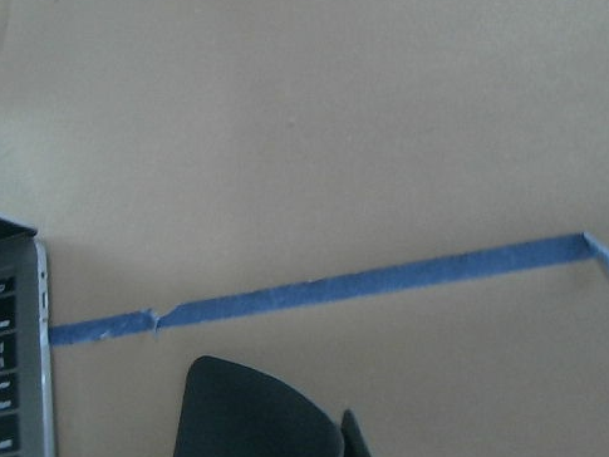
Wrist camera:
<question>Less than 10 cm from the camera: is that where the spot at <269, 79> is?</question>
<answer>no</answer>
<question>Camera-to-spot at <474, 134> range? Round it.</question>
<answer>23 cm</answer>
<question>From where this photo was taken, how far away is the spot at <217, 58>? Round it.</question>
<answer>27 cm</answer>
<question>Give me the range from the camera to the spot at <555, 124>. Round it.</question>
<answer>22 cm</answer>
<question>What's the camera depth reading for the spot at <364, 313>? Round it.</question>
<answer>23 cm</answer>
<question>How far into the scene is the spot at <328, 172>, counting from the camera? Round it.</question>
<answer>24 cm</answer>
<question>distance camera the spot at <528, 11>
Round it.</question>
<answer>23 cm</answer>
